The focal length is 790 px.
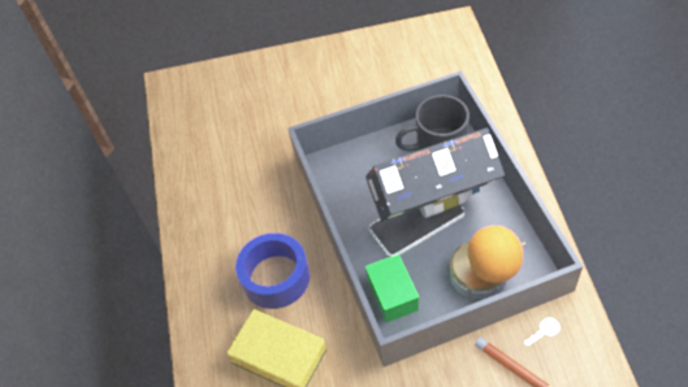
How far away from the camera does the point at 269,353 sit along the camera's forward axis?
42.44 inches

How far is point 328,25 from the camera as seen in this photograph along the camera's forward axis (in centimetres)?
247.9

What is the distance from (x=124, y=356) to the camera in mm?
1417

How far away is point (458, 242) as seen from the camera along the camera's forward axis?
1.185 metres

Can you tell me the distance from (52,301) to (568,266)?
0.720 meters

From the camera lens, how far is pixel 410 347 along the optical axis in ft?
3.495

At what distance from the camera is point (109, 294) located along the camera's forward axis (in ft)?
4.660

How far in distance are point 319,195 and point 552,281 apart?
35.8 cm

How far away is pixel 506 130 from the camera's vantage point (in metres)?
1.301

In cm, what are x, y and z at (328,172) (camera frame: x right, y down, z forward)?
(-2.5, -3.5, 128.2)

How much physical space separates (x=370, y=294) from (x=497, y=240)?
0.213m

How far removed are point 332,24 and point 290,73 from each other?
1.112 metres

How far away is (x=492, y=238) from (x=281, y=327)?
31.6 centimetres

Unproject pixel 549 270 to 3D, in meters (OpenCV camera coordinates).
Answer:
(0.303, 0.114, 1.143)

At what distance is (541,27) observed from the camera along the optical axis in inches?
94.24

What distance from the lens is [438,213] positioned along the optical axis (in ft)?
3.962

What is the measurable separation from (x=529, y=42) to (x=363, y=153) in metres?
1.256

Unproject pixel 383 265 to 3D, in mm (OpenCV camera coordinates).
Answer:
(56, 103, 1124)
